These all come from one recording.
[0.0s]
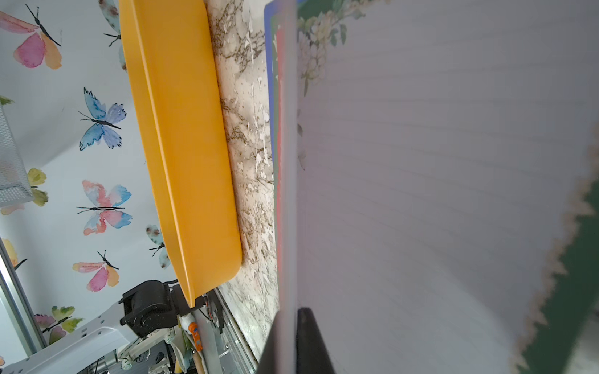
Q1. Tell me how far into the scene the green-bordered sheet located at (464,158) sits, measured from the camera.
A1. 9.1 cm.

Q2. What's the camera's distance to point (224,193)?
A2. 27.6 cm.

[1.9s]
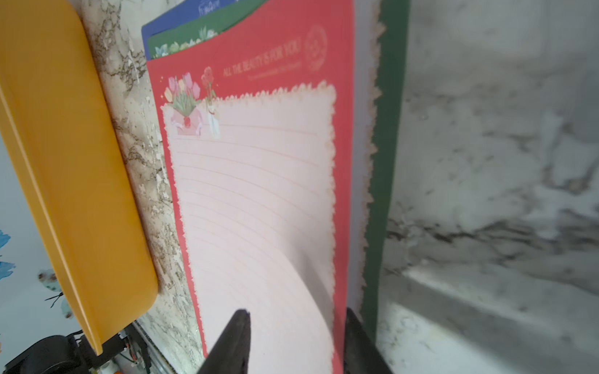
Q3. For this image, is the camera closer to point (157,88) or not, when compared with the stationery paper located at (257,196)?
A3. No.

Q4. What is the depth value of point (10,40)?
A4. 17.3 cm.

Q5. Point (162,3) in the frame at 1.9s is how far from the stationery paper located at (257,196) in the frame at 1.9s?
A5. 12.6 cm.

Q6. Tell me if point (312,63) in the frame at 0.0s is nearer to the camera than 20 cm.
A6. Yes.

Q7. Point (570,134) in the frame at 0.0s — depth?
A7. 7.0 cm.

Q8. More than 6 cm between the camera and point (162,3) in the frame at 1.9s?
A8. Yes.

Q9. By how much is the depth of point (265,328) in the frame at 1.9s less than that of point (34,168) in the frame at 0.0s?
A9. 38.0 cm.

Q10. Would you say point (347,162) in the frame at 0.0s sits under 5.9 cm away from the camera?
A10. No.

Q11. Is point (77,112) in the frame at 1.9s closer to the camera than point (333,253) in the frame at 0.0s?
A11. No.

